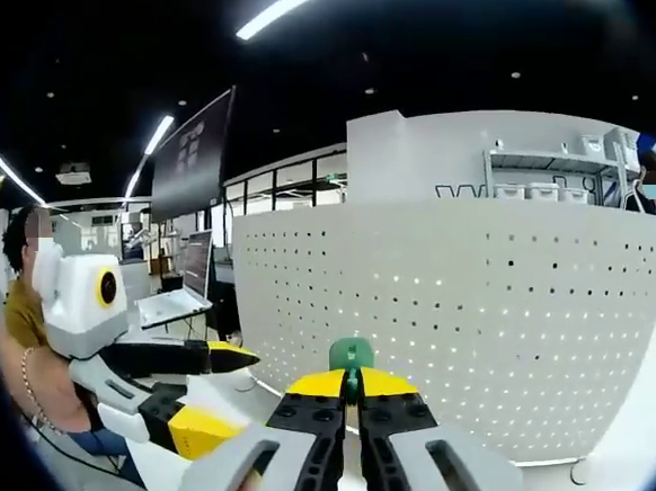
Check whether the distance from the camera to the surface at (224, 133) exceeds 0.8m.
[A] No [B] Yes
[A] No
How much distance lies between the surface at (387, 368) and the surface at (160, 241), point to point?
[A] 4.6m [B] 2.3m [C] 3.3m
[A] 4.6m
In three-dimensional space, how far apart are the surface at (236, 206) and the surface at (449, 185)?
[A] 4.7m [B] 2.5m
[A] 4.7m
closer one? the surface at (160, 241) / the surface at (449, 185)
[A] the surface at (449, 185) [B] the surface at (160, 241)
[A] the surface at (449, 185)
For this image, is the camera closer to the surface at (265, 171) or not, when compared with the surface at (387, 368)?
[A] Yes [B] No
[B] No
